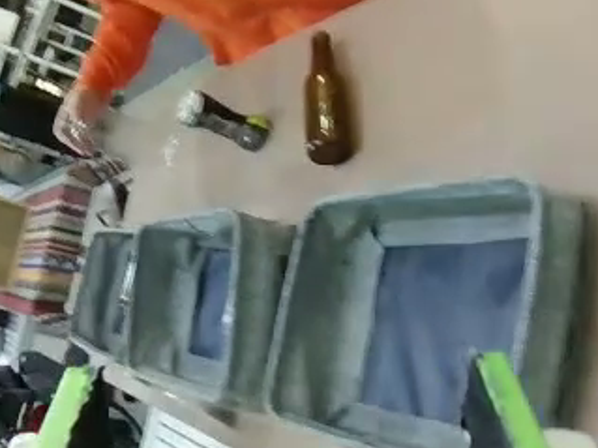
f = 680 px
Operator: Give the depth of the point at (25, 167) relative to the camera. Give it in centimetres.
Robot: 459.2
Operator: How far away from the viewer does the point at (276, 205) sit? Give it in centimetres.
Robot: 90.6
Operator: At what distance from the camera does the point at (357, 295) appear? Give it in centimetres.
Robot: 69.2
Operator: Are the camera and the point at (561, 160) separated by more than 110 cm?
Robot: No.
